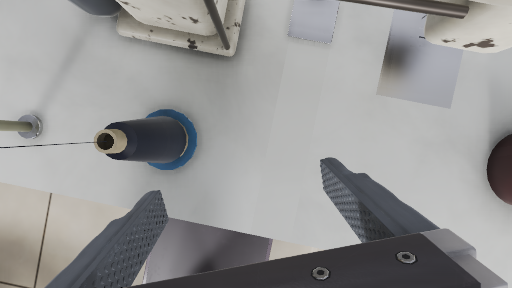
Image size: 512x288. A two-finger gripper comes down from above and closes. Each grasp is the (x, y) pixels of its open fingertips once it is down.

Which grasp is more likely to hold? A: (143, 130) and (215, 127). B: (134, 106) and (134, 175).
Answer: B

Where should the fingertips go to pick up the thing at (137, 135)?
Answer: [[131, 110], [133, 171]]

